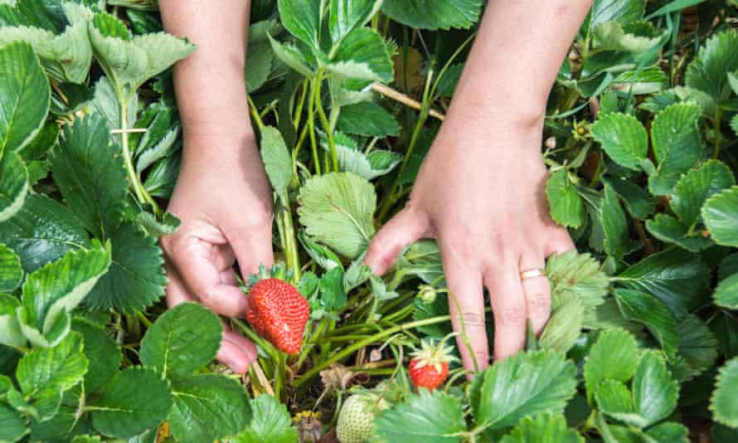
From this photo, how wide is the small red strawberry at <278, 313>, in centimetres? 3 centimetres.
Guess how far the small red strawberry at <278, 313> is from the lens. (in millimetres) 499 millimetres.
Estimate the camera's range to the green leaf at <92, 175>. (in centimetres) 51 centimetres.
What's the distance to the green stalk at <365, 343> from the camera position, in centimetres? 56 centimetres.
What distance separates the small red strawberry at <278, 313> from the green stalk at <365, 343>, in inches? 3 inches.
